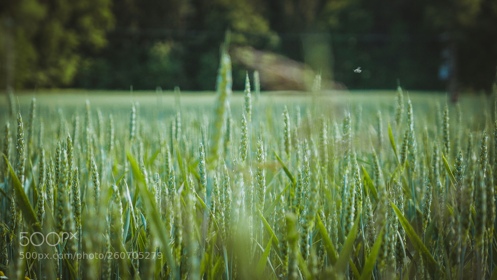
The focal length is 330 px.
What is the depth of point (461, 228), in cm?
44.9
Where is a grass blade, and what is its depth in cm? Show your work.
Location: (418, 243)
Edge pixels: (391, 202), (435, 278)
Size in the image = √((435 - 391)² + (278 - 202)²) = 88 px
Physical size ≈ 13.0 cm
Distance = focal length × physical size / size in the image = 330 × 13.0 / 88 = 48.8 cm
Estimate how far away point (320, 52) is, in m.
0.36
